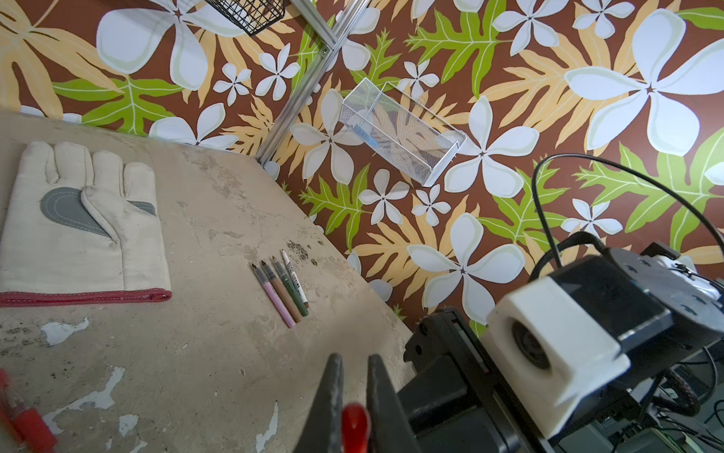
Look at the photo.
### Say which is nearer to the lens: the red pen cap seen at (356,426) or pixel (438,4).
the red pen cap seen at (356,426)

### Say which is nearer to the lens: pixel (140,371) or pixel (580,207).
pixel (140,371)

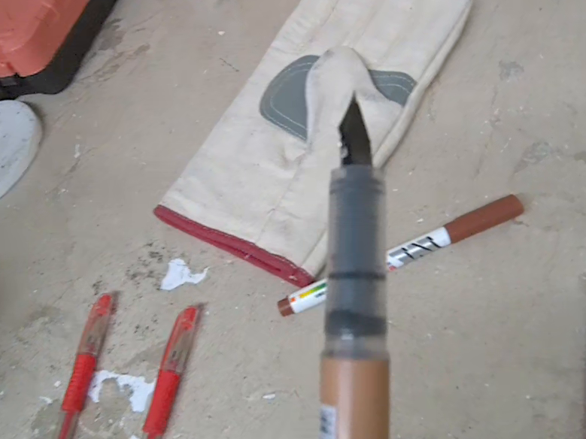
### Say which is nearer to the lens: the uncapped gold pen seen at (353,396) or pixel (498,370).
the uncapped gold pen seen at (353,396)

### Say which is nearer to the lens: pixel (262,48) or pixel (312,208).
pixel (312,208)

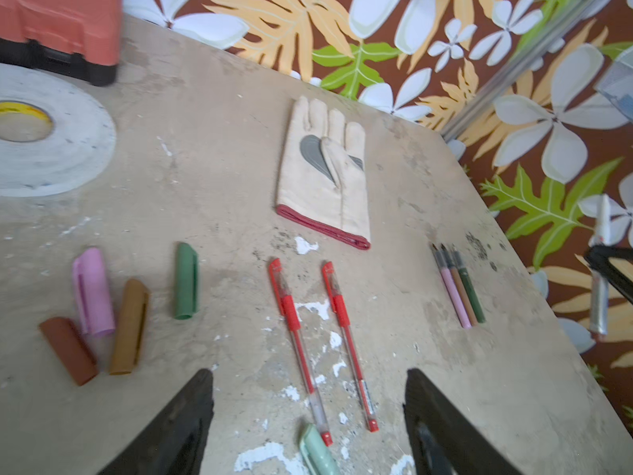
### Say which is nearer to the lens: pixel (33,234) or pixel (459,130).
pixel (33,234)

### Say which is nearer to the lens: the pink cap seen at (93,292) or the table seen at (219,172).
the pink cap

